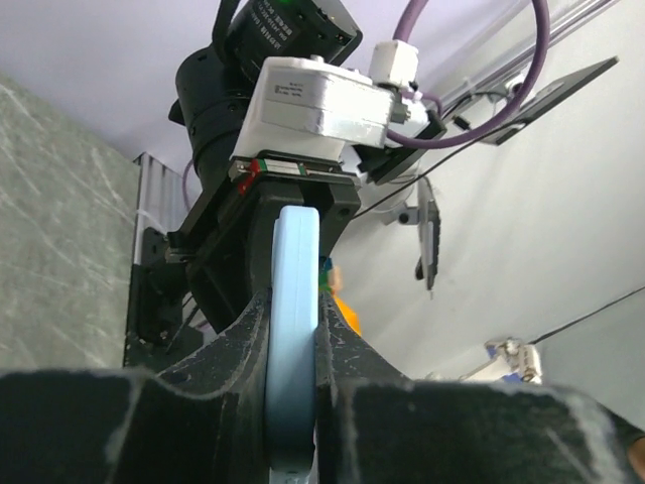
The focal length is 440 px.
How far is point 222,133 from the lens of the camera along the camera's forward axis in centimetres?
24.5

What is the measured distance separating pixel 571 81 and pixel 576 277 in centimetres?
139.8

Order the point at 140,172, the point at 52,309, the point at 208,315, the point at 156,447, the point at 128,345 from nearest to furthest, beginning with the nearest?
the point at 156,447 → the point at 208,315 → the point at 52,309 → the point at 128,345 → the point at 140,172

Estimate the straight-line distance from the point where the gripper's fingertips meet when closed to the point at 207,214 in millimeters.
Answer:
104

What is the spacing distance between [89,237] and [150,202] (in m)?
0.166

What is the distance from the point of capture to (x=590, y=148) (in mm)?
1299

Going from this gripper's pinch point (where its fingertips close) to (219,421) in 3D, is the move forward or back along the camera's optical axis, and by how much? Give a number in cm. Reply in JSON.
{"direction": "back", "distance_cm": 9.3}

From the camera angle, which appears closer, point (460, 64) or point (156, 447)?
point (156, 447)

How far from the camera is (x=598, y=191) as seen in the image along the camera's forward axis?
1.457 m

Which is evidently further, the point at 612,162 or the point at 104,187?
the point at 612,162

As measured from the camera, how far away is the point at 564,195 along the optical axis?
56.57 inches

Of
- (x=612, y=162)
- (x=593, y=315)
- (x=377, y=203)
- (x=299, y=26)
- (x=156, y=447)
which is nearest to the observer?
(x=156, y=447)

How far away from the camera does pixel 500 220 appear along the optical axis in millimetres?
1459

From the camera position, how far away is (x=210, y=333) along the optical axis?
2.170ft

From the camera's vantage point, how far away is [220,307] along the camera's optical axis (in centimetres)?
25.4

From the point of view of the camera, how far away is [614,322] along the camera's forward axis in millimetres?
2147

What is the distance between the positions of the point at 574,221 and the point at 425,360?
3.102 ft

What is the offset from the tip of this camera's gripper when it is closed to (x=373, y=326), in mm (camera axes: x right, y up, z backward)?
(214, -323, -1617)

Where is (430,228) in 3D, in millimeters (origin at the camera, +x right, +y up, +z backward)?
(195, 24, -786)

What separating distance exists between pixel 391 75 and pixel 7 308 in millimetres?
441

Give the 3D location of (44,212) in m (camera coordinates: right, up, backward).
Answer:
(-0.344, 0.037, -0.530)

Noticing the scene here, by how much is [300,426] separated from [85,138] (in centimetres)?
71.7

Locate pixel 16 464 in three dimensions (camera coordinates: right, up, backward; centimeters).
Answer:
(-2.2, -1.6, -3.1)

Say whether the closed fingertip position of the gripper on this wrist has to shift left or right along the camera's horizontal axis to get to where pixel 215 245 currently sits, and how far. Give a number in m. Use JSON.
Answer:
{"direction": "left", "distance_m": 0.049}

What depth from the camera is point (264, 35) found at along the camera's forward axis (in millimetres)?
241

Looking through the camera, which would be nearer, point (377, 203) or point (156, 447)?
point (156, 447)
